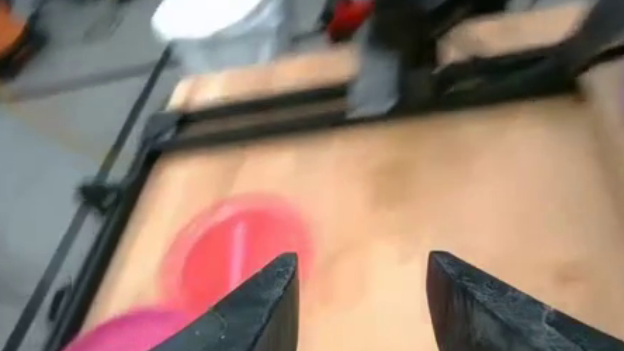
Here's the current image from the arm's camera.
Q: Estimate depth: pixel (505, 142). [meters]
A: Around 0.469 meters.
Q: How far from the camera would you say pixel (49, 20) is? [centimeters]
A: Somewhere near 391.6 centimeters.
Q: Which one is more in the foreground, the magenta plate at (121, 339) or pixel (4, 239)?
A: the magenta plate at (121, 339)
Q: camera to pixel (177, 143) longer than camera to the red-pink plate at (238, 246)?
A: yes
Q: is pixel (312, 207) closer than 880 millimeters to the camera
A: yes
